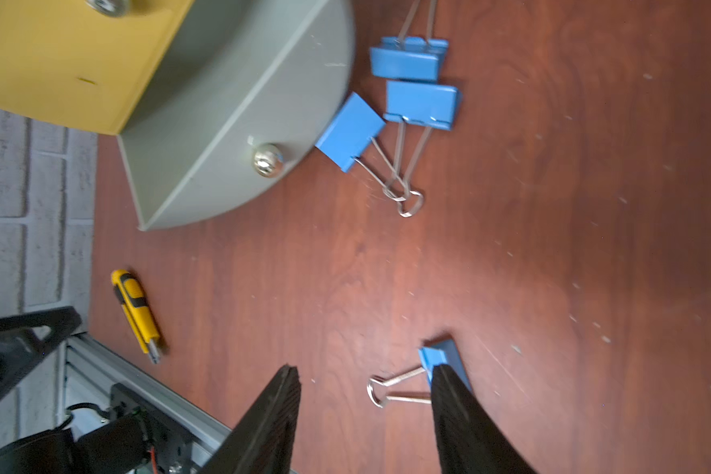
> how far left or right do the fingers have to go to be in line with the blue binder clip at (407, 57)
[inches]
Close to 1.0 inches right.
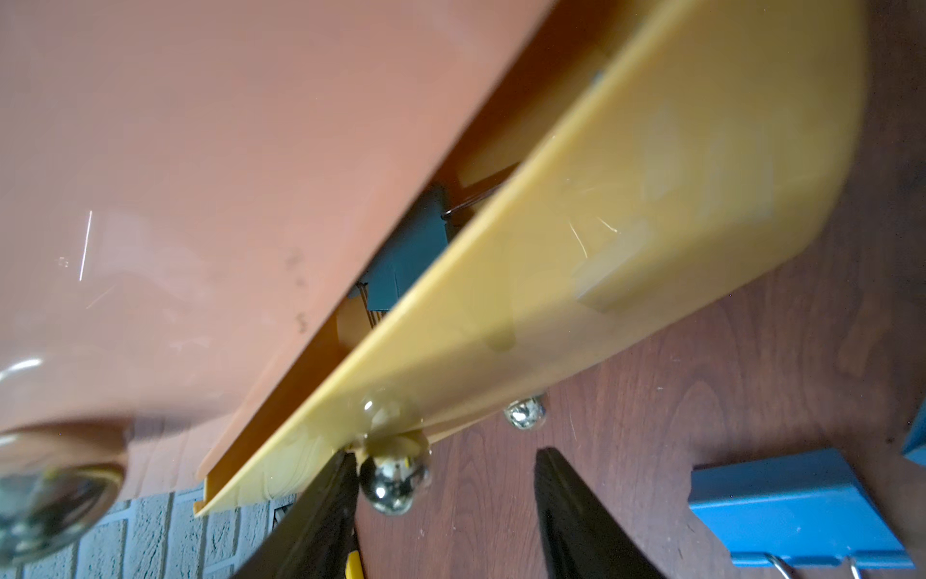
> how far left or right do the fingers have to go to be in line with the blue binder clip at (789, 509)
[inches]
Close to 4.7 inches right.
